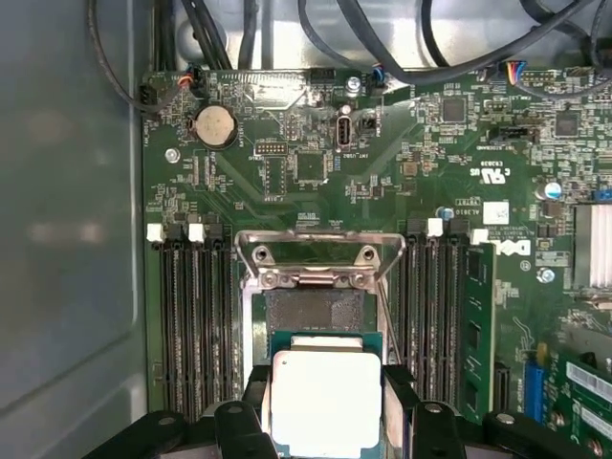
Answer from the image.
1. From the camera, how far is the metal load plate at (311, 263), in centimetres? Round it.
20 cm, roughly.
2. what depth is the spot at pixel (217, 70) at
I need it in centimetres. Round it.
Approximately 20 cm.
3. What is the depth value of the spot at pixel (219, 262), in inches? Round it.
8 in or so.
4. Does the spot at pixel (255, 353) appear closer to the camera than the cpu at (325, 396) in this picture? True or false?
False
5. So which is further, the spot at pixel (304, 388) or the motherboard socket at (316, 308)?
Probably the motherboard socket at (316, 308).
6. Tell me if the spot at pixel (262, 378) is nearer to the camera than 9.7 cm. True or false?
False
